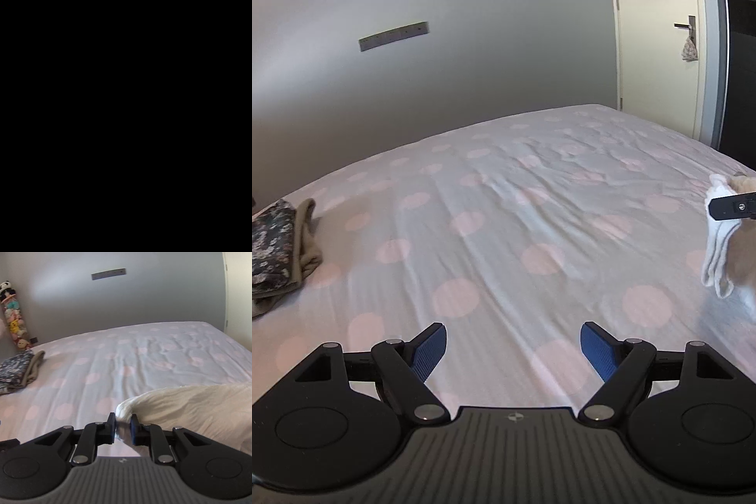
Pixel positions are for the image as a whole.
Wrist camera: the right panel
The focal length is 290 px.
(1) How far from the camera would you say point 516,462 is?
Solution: The camera is 4.5cm from point 516,462.
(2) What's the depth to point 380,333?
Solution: That's 38.4cm.
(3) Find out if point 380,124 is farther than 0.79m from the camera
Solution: yes
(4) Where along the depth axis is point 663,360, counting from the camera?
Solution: About 8.3cm.
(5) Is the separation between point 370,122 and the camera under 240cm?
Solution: yes
